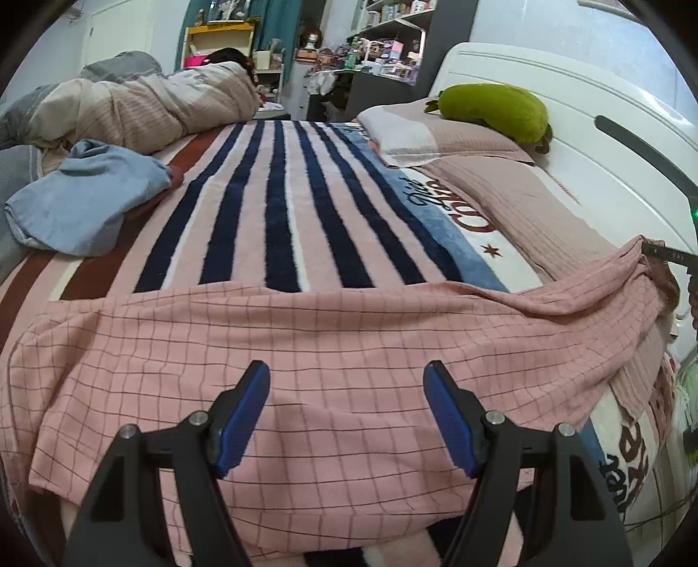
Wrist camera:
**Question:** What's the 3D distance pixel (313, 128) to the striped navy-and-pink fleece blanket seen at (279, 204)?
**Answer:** 67.1 centimeters.

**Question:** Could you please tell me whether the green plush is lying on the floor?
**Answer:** No, the green plush is resting on a pillow on the bed.

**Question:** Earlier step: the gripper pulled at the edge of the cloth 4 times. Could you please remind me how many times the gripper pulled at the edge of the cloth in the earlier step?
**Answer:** 4 times

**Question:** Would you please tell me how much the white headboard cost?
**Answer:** The photo can't show its price.

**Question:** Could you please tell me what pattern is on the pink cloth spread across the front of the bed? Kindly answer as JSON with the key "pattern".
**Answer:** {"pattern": "grid of thin dark lines"}

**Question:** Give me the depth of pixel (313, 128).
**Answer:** 83.6 centimeters.

